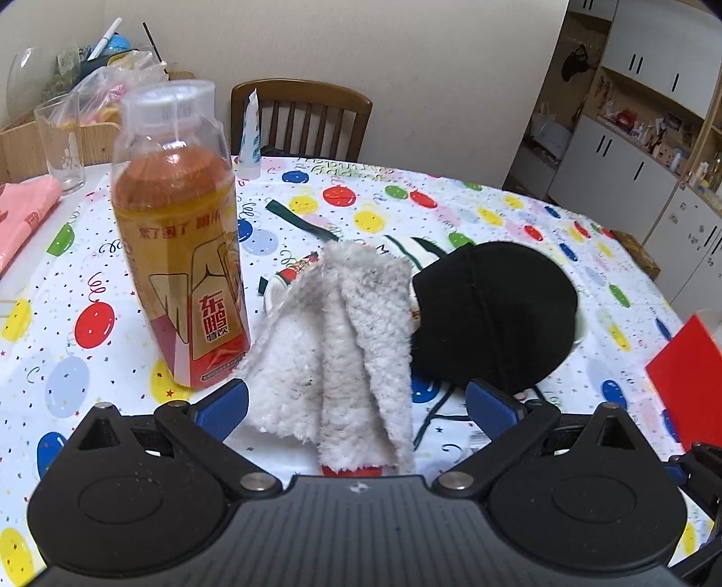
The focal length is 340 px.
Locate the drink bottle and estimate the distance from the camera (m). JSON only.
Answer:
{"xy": [180, 252], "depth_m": 0.135}

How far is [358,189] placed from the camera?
1.473 feet

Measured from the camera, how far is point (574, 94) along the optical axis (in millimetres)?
2066

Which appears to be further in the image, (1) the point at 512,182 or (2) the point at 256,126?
(1) the point at 512,182

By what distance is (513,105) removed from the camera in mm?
1074

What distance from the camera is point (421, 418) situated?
23.0cm

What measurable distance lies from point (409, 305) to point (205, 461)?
0.15 meters

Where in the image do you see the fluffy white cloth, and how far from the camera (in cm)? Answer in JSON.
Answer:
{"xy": [342, 342], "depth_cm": 17.6}

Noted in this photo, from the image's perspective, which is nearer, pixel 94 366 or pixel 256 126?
pixel 94 366

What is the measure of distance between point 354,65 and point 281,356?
1057 mm

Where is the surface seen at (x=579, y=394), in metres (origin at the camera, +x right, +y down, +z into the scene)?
(0.216, 0.091, 0.270)

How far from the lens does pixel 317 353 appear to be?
0.19 meters

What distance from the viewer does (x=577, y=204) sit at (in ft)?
6.90

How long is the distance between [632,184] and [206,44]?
242.8 cm

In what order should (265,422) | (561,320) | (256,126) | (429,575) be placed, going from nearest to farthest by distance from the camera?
(429,575) < (265,422) < (561,320) < (256,126)

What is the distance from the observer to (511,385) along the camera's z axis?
21.5 cm

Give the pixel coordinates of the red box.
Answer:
(686, 379)

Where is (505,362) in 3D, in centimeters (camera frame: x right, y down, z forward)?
(9.8, 4.1, 20.8)

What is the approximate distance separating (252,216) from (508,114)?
1220mm

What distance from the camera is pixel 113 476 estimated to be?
0.05 metres

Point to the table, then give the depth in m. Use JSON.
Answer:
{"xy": [518, 211], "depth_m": 0.529}

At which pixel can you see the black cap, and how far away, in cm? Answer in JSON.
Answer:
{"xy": [488, 311], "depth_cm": 20.1}
